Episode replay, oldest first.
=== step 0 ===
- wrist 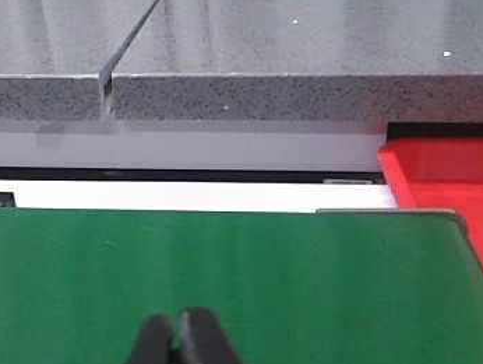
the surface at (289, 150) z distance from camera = 0.57 m
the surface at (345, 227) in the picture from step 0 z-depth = 0.38 m
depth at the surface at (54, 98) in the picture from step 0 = 0.53 m
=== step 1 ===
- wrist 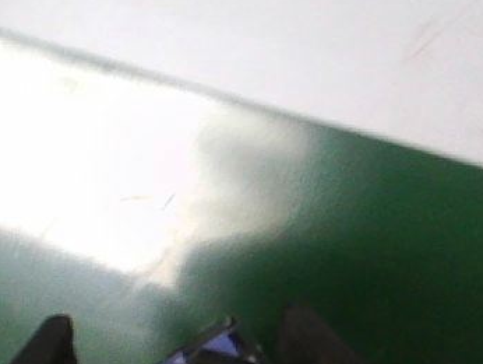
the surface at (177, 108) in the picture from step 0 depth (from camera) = 0.54 m
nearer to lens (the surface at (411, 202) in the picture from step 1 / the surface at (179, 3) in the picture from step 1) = the surface at (411, 202) in the picture from step 1
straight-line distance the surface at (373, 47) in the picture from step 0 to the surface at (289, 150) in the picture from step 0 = 0.11 m
